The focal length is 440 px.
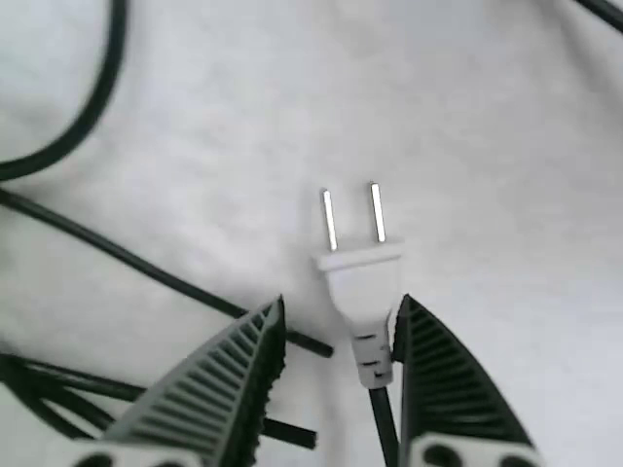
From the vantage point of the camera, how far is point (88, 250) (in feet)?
0.437

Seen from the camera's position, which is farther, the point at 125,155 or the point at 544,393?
the point at 544,393

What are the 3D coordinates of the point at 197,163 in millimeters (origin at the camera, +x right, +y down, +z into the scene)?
(-29, -18, 123)

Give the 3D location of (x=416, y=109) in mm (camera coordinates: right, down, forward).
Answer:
(30, -31, 115)

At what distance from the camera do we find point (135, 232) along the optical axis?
0.131 meters

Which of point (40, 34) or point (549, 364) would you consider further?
point (549, 364)

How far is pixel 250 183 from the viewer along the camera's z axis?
12.5 cm

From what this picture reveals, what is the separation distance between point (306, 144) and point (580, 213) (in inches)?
3.26

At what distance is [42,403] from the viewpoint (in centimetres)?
15.0

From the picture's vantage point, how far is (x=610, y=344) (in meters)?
0.151

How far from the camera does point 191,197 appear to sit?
0.127m

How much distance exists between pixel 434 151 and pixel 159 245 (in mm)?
84

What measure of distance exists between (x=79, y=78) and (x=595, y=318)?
171 mm

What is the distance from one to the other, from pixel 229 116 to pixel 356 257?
2.04 inches

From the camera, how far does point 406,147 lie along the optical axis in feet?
0.395

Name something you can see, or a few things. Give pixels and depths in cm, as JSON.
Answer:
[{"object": "white two-prong plug", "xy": [357, 281], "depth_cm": 12.4}]

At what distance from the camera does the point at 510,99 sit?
11.3 centimetres
